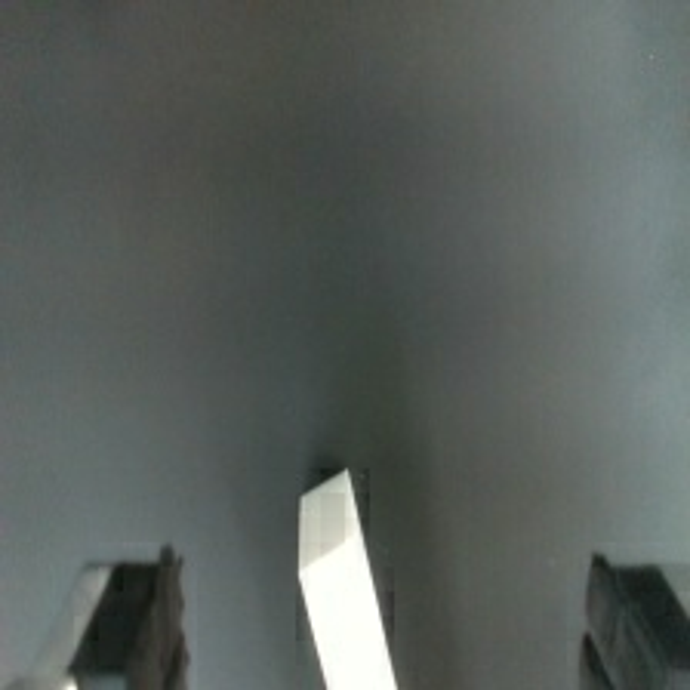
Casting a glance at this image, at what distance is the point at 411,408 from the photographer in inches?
7.62

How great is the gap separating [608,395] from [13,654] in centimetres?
25.2

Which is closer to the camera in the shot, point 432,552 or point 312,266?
point 312,266

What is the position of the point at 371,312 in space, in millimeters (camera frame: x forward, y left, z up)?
(185, -8, 6)

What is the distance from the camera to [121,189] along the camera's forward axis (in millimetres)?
172

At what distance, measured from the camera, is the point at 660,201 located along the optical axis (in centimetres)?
18.4

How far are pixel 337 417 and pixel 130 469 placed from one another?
0.081 m

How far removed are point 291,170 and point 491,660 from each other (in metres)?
0.149

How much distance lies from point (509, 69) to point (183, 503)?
15.4cm

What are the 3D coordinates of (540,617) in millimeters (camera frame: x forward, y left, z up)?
(216, -84, -69)

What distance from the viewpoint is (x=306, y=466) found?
195mm

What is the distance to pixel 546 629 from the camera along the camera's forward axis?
8.56 inches

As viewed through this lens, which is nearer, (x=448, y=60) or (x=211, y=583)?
(x=448, y=60)

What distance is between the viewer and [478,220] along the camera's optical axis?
7.14 inches

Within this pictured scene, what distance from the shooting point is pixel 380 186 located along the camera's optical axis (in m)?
0.177

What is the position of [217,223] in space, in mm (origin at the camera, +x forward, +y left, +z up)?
(176, 48, 24)

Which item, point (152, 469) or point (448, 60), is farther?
point (152, 469)

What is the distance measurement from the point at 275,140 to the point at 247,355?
0.154 feet

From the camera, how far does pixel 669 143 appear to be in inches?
7.11

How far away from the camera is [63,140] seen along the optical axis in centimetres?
16.8

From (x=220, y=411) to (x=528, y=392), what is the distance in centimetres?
12.2
